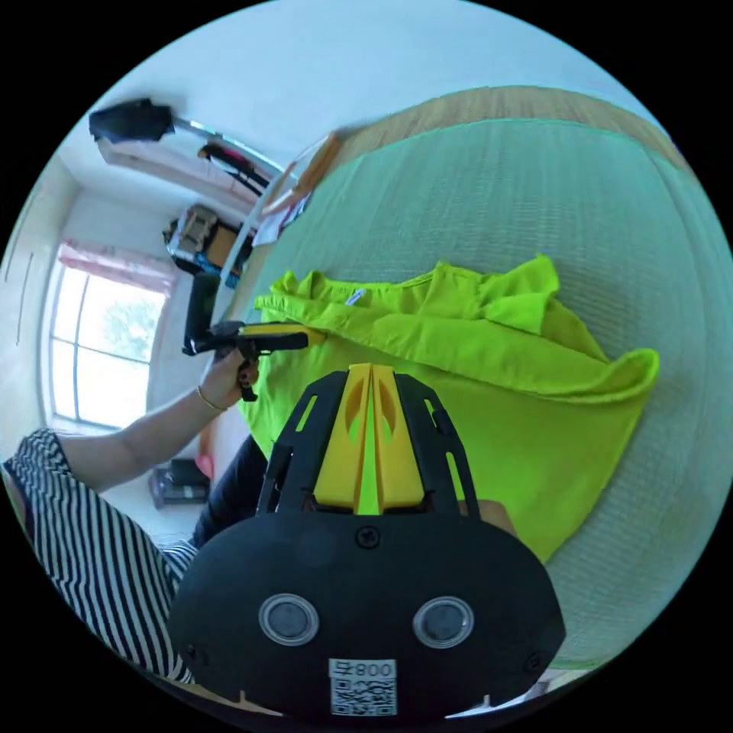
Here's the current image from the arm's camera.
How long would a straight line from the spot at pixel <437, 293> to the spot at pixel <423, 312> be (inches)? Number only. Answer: 1.6
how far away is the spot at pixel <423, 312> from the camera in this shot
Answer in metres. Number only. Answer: 0.343
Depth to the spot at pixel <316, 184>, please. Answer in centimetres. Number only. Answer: 82.7
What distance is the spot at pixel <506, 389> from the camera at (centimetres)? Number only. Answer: 25.0
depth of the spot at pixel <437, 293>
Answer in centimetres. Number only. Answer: 33.3
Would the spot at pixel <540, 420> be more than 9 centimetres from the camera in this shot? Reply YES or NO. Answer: YES
